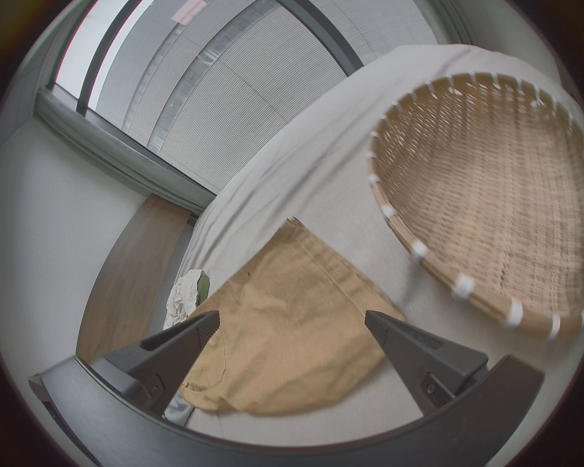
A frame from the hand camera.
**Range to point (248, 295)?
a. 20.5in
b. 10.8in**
b

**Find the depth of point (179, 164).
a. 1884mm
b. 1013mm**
b

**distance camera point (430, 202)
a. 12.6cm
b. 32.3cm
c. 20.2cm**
a

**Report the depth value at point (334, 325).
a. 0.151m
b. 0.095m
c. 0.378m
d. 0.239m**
a

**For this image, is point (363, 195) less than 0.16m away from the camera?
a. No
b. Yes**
a

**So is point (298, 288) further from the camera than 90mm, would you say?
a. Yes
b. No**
a

